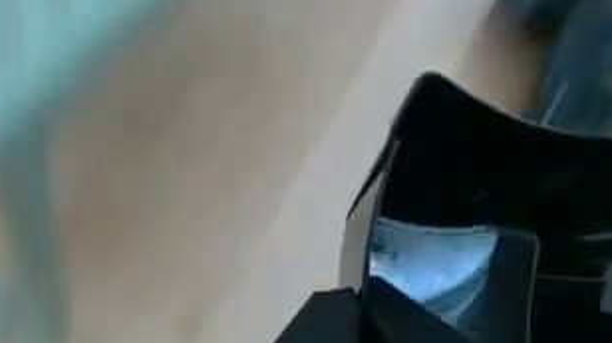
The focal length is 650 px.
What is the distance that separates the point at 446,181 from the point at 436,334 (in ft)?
0.177

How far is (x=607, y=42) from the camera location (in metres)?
0.349

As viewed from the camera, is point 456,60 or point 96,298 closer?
point 96,298

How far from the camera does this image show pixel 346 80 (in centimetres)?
32.1

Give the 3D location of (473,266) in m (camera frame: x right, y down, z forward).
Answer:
(0.034, 0.020, 0.133)

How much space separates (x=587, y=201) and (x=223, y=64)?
8.24 inches

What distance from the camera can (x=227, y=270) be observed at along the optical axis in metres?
0.253

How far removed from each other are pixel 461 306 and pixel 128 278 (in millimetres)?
151

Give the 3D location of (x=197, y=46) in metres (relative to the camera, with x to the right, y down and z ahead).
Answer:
(-0.053, -0.061, 0.313)

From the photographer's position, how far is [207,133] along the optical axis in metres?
0.286

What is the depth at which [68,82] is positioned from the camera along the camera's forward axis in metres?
0.124

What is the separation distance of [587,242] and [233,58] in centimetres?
21.1

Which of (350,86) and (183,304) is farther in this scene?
(350,86)

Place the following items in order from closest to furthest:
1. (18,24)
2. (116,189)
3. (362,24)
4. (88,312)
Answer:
(18,24), (88,312), (116,189), (362,24)

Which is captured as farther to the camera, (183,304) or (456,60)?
(456,60)

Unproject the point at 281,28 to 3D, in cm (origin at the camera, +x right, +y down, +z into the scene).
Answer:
(-1.3, -7.3, 33.1)

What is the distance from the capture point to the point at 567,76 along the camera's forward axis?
1.068 feet

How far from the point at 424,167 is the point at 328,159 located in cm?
16.5

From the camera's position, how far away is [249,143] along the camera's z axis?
0.944 ft

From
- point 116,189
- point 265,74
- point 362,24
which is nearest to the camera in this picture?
point 116,189

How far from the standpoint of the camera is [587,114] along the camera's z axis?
1.039 ft

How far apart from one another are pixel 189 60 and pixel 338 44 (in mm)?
78

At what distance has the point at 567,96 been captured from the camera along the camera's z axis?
319 millimetres
